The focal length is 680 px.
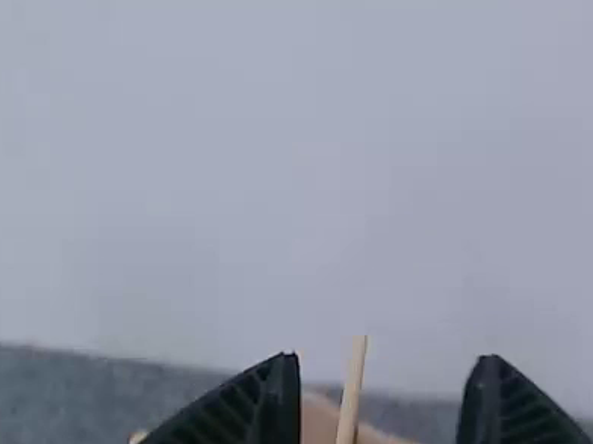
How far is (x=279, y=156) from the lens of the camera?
40.3 centimetres

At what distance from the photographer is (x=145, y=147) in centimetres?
41.1

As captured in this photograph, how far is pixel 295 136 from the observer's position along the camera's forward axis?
396 mm

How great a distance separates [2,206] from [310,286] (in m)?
0.196

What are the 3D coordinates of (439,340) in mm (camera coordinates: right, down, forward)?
(95, 79, 445)

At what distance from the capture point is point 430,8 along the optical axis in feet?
1.148

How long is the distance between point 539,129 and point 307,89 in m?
0.131

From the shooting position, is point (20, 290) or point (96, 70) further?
point (20, 290)

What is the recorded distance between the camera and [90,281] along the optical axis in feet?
1.498

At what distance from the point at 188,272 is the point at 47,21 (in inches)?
6.54

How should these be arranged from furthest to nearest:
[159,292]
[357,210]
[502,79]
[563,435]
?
[159,292] > [357,210] > [502,79] > [563,435]

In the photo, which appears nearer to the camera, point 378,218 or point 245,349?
point 378,218

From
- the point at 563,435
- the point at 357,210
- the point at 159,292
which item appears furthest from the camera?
the point at 159,292

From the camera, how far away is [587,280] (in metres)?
0.406

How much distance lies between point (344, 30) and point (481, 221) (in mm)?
138

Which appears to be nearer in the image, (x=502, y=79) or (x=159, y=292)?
(x=502, y=79)

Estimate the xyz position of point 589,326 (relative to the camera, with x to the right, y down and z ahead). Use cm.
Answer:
(18.7, 6.7, 42.1)

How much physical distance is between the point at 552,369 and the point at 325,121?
22.5 cm

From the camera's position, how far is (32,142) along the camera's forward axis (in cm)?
41.8

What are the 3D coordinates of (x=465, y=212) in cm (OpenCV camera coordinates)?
(10.1, -0.6, 40.2)

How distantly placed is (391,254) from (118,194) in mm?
171

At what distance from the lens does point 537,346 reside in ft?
1.427

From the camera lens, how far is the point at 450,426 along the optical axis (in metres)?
0.429
